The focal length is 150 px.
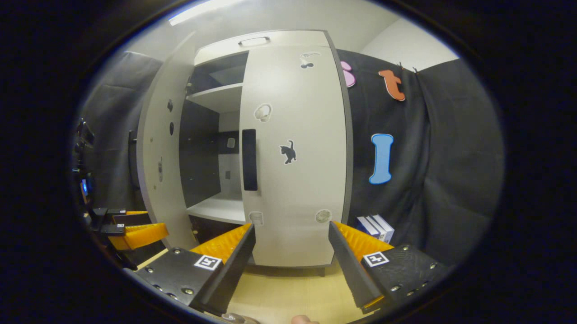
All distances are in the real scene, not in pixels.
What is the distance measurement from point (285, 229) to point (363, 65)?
3.279ft

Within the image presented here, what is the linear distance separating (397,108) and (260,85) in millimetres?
749

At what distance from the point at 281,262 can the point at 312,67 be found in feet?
2.13

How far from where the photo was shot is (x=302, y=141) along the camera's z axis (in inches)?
12.36

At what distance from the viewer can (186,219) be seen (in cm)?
35.5

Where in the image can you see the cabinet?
[266,42]

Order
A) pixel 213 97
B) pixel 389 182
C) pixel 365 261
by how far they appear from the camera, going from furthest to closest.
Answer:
pixel 389 182 → pixel 213 97 → pixel 365 261

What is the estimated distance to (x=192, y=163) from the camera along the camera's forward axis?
16.95 inches

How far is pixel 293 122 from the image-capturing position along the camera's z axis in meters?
0.31

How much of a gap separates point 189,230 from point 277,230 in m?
0.32

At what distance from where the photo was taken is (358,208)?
0.69 metres

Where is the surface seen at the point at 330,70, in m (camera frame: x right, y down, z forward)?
(0.110, -0.275, 0.298)

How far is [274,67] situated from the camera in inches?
12.19

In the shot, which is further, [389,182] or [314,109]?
[389,182]

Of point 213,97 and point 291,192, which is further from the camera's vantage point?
point 213,97

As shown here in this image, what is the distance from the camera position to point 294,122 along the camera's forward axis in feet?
1.02

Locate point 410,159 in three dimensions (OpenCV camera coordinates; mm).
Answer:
(694, -24, 603)

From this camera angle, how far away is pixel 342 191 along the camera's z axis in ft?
1.03
